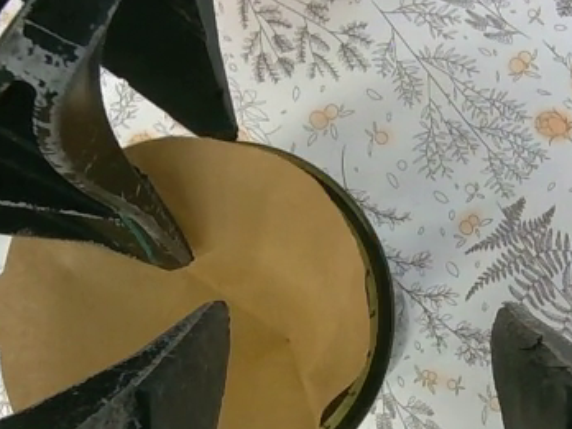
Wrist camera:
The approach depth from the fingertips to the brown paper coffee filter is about 21 mm.
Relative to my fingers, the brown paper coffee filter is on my left.
